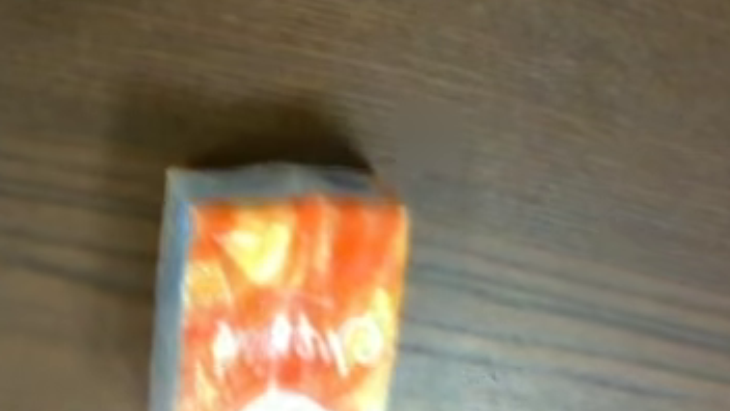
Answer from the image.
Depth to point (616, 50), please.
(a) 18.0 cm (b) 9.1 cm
a
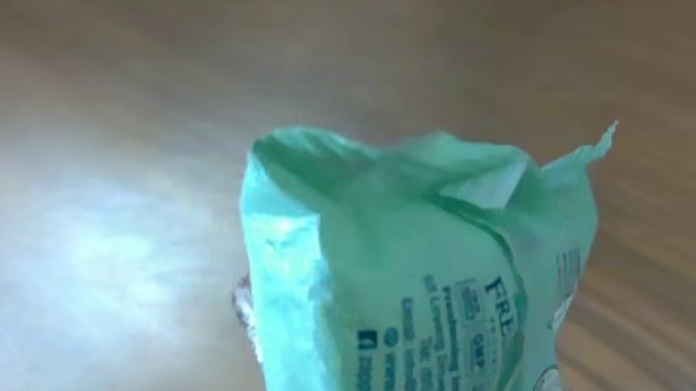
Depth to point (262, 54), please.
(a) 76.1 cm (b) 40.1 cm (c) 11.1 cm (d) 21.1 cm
d
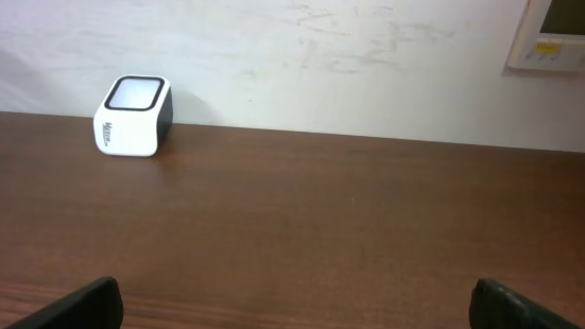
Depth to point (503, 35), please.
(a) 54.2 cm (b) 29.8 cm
a
